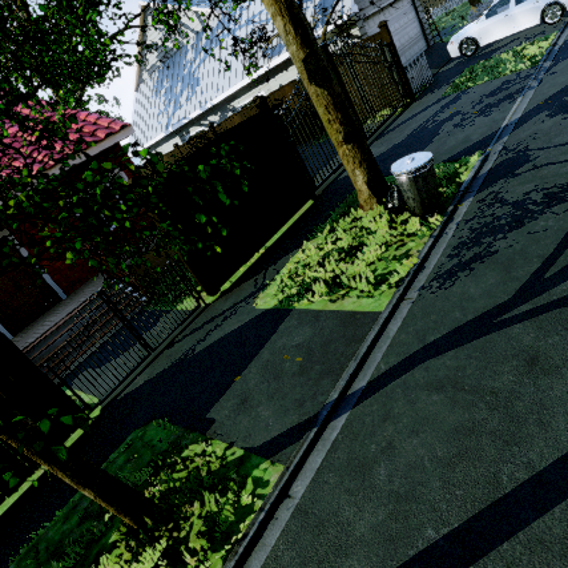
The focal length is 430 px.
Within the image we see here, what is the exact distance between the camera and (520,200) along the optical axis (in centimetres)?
594

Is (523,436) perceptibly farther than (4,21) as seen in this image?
No

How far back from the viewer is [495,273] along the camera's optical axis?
4889mm

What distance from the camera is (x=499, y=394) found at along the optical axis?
139 inches

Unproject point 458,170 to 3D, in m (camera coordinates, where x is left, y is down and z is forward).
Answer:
(-3.29, -2.12, 7.94)

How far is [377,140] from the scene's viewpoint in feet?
41.3

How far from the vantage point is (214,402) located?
5507mm

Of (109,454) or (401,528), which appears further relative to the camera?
(109,454)

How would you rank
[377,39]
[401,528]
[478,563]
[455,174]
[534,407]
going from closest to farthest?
[478,563], [401,528], [534,407], [455,174], [377,39]

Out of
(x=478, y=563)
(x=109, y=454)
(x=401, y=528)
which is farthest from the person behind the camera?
(x=109, y=454)

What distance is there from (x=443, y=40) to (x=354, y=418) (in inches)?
934

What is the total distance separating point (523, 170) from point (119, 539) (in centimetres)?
731

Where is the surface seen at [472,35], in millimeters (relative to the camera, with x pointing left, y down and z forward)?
(-6903, -9051, 15448)

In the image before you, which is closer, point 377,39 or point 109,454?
point 109,454

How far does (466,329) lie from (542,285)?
2.96ft

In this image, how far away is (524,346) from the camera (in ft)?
12.5

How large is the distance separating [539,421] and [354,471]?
1.54 metres

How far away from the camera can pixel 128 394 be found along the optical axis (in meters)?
6.93

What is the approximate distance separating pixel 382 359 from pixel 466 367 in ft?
3.19

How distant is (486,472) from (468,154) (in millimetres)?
6900

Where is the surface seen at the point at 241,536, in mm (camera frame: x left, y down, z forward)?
(364, 2190, 3662)

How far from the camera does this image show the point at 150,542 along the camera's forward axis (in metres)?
4.02

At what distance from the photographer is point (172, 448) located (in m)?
5.15
